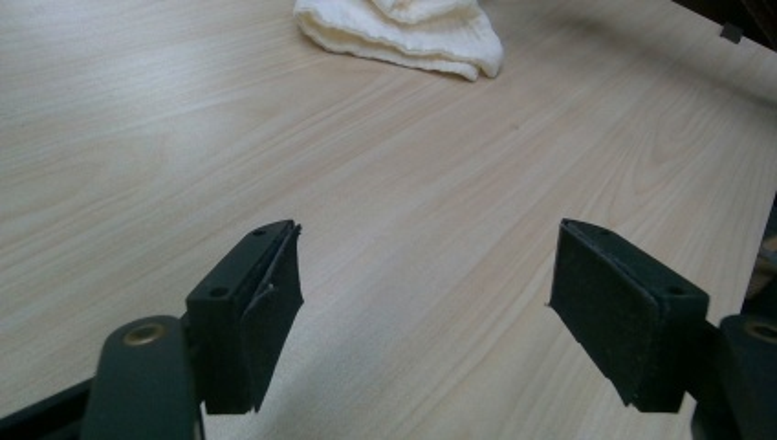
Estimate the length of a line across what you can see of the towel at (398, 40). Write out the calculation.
Actual size ~ 13.0 cm
Opposite edges: (316, 40), (499, 40)
Size in the image = 499 - 316 = 183 px
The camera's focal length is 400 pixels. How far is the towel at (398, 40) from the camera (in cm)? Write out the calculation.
Depth = focal length * actual size / size in the image = 400 * 13.0 / 183 = 28.4 cm
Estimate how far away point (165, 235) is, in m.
0.162
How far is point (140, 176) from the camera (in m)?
0.176
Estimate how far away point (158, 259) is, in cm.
15.5
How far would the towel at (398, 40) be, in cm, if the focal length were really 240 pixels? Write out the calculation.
Depth = focal length * actual size / size in the image = 240 * 13.0 / 183 = 17.0 cm
